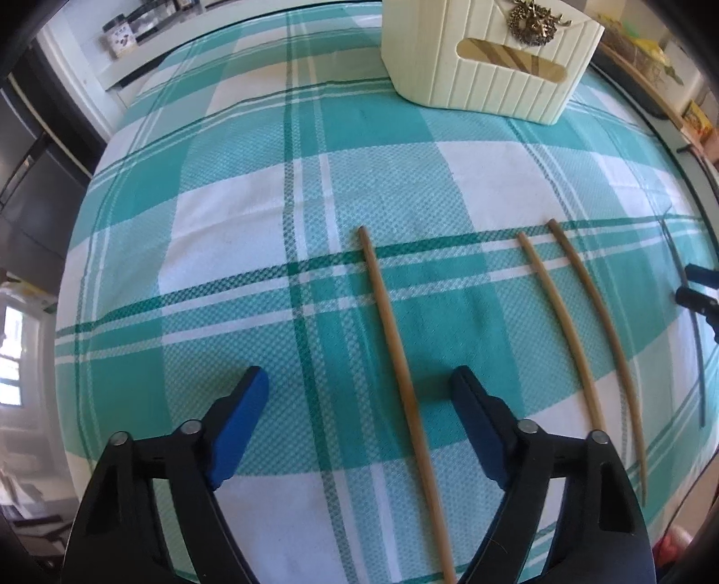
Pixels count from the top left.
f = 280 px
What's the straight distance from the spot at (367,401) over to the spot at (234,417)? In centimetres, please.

~5.7 cm

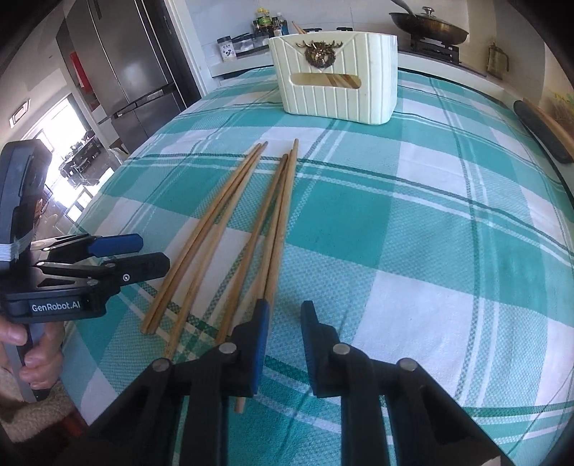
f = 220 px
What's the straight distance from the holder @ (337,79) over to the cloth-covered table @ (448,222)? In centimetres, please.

~20.8 cm

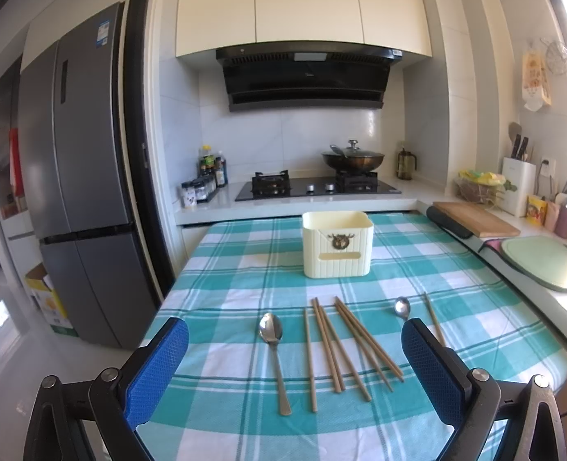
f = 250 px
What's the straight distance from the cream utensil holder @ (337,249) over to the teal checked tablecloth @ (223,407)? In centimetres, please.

~40.1 cm

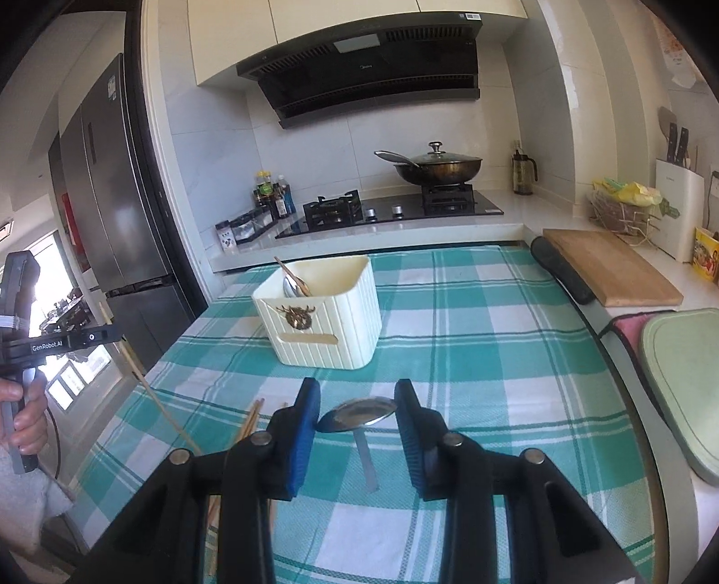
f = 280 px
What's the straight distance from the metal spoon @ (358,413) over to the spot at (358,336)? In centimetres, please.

~26.5 cm

